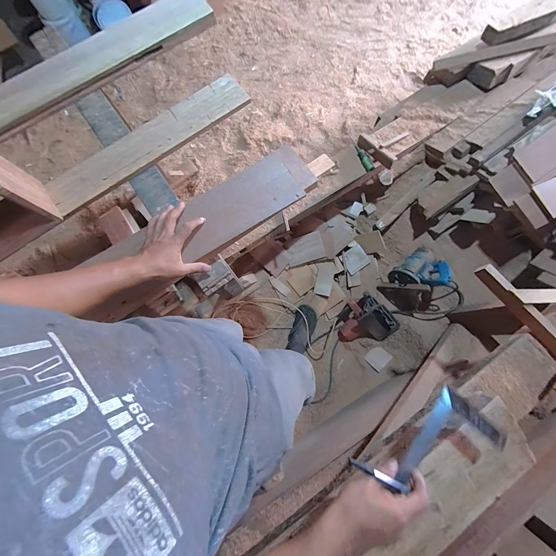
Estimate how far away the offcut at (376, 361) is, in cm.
135.0
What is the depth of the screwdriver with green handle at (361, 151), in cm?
118.9
